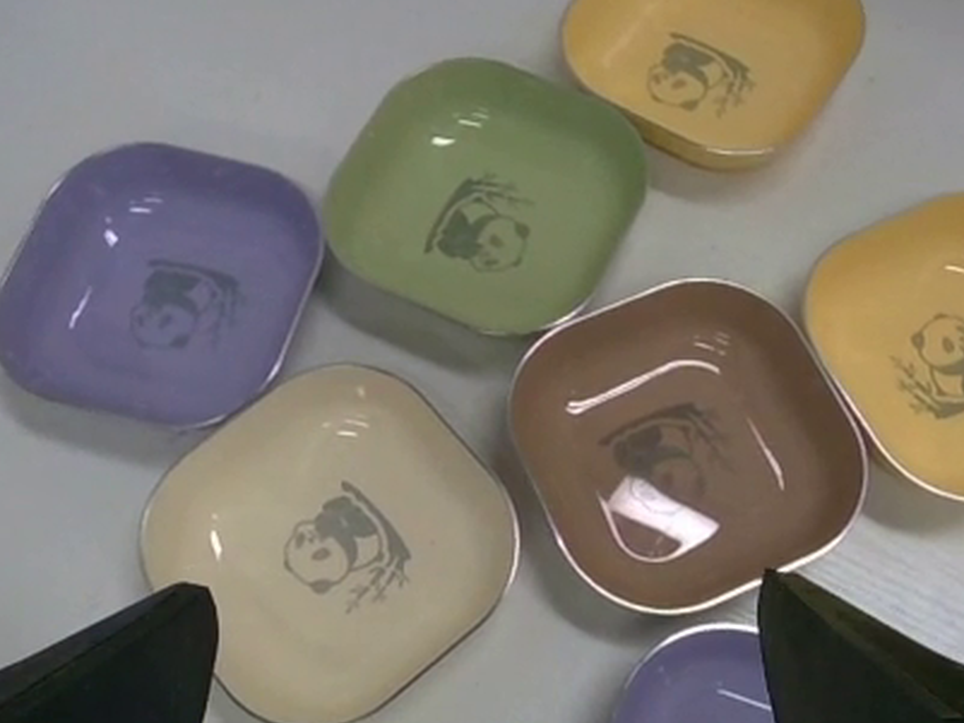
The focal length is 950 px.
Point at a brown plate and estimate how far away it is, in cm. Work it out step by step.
Pixel: (688, 440)
Opposite edges: (545, 508), (826, 377)
Apparent size = sqrt((826 - 545)^2 + (508 - 377)^2) = 310 px
Physical size: about 14.1 cm
Depth = focal length * physical size / apparent size = 950 * 14.1 / 310 = 43.2 cm
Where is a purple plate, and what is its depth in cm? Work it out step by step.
Pixel: (155, 291)
Opposite edges: (21, 249), (296, 318)
Apparent size = sqrt((296 - 21)^2 + (318 - 249)^2) = 284 px
Physical size: about 13.4 cm
Depth = focal length * physical size / apparent size = 950 * 13.4 / 284 = 44.8 cm
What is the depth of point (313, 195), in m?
0.497
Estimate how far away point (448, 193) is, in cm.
49.5
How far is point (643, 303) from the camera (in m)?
0.444
